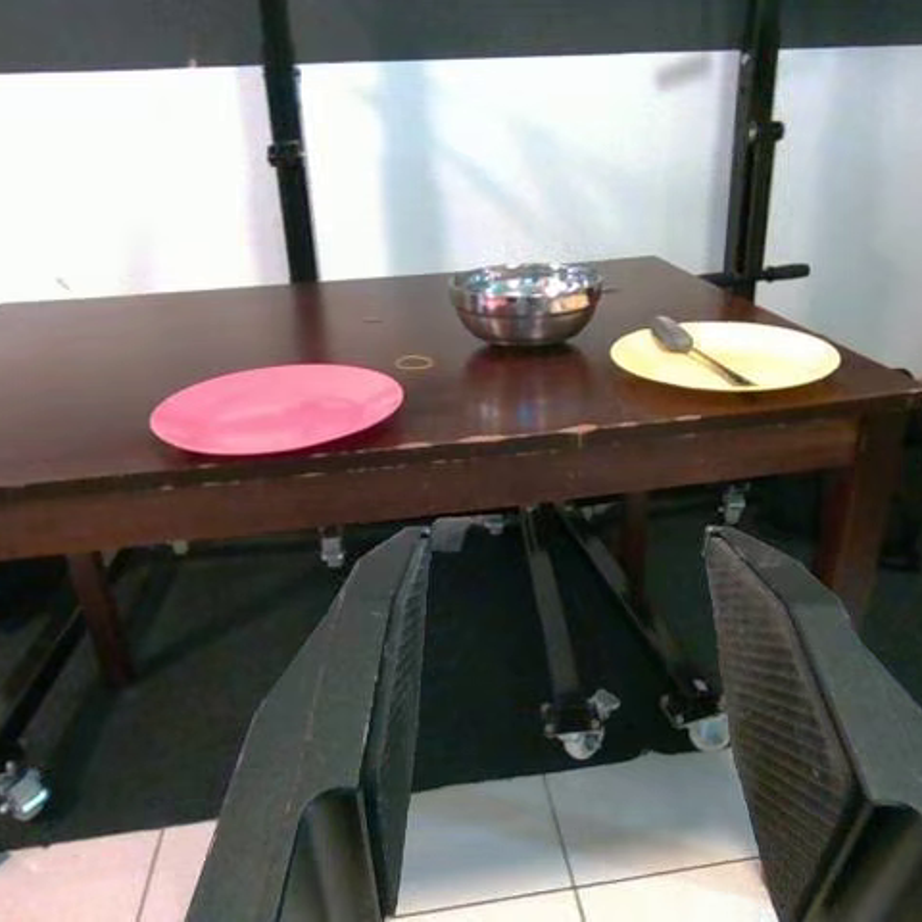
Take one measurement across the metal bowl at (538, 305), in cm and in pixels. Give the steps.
Real size ≈ 14.6 cm
Edges: (452, 305), (598, 305)
Apparent size = 598 - 452 = 146 px
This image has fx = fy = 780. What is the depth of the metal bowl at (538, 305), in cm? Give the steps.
Depth = focal length * real size / apparent size = 780 * 14.6 / 146 = 78.0 cm
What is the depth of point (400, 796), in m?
0.078
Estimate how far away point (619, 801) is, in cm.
101.6
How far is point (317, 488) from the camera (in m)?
0.587
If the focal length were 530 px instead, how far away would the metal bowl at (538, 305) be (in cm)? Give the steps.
Depth = focal length * real size / apparent size = 530 * 14.6 / 146 = 53.0 cm
